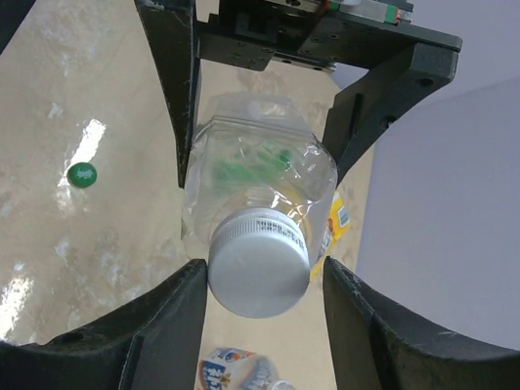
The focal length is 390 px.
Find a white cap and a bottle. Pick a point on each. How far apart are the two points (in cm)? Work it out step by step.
White cap: at (258, 264), depth ≈ 14.3 cm
Bottle: at (258, 190), depth ≈ 17.9 cm
Gap across the image ≈ 3.0 cm
Depth gap = 17.9 − 14.3 = 3.6 cm
Straight-line distance = √(gap across the image² + depth gap²) = √(3.0² + 3.6²) = 4.7 cm
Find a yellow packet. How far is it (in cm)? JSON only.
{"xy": [339, 222], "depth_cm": 76.1}
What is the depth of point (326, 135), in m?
0.25
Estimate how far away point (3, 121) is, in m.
0.41
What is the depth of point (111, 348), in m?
0.06
